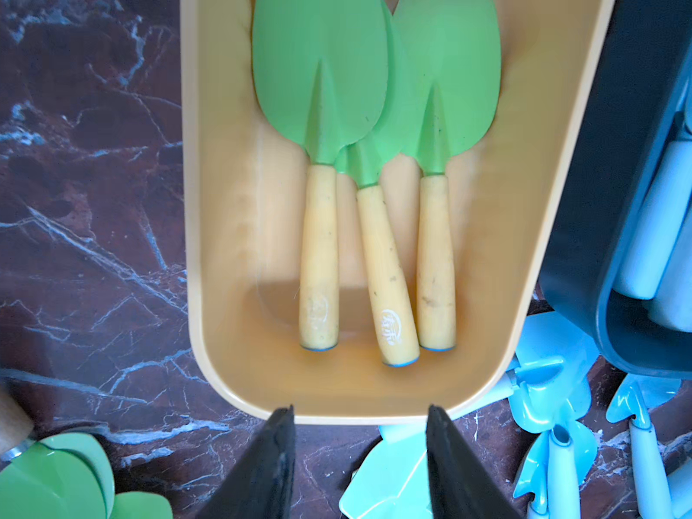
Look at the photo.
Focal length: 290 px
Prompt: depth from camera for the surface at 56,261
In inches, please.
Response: 7

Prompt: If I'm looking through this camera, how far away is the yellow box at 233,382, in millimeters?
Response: 146

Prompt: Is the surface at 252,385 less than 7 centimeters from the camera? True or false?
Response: False

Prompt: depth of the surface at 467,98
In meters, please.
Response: 0.17

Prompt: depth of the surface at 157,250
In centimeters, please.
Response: 19

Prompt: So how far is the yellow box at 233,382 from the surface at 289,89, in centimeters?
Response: 14

